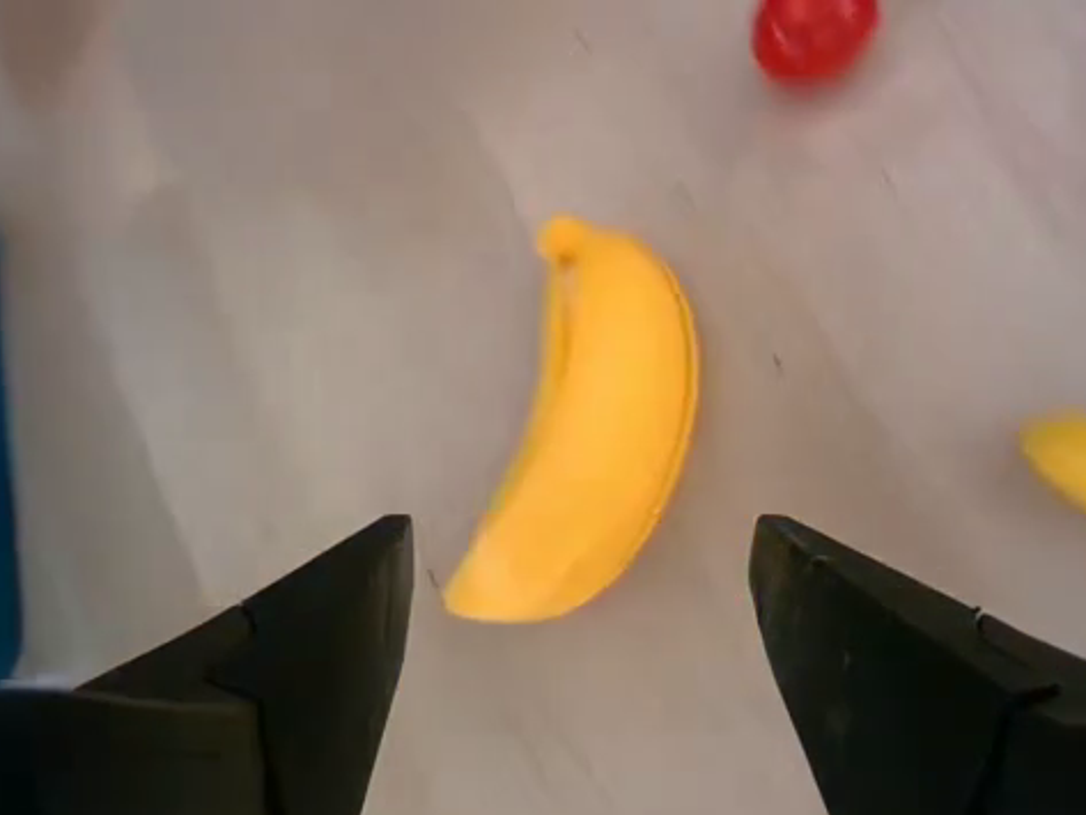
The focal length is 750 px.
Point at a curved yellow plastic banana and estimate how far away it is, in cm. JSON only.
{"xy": [572, 515], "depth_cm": 14.9}
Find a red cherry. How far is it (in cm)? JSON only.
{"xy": [813, 33], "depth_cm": 14.6}
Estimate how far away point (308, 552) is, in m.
0.209
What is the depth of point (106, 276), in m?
0.241
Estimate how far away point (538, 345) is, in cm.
18.6
